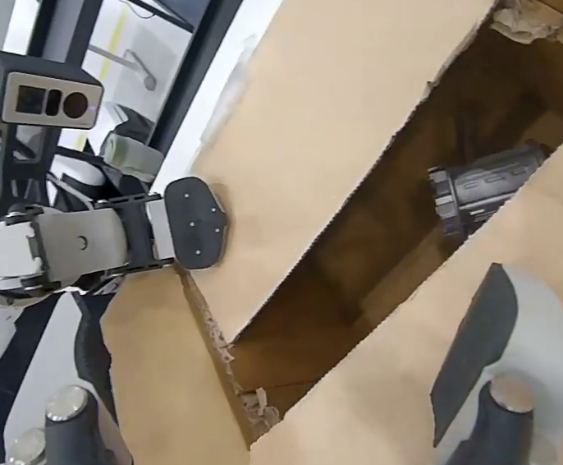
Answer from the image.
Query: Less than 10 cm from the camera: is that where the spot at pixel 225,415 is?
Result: no
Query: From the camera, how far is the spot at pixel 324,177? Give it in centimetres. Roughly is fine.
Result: Around 20 cm.
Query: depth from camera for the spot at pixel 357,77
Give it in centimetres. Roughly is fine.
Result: It's 19 cm away.
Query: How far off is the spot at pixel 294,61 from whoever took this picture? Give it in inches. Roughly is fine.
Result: The camera is 9 in from the spot at pixel 294,61.
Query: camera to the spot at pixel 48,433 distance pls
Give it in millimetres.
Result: Around 71 mm.
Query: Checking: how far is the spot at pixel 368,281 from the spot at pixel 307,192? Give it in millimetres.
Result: Roughly 165 mm.
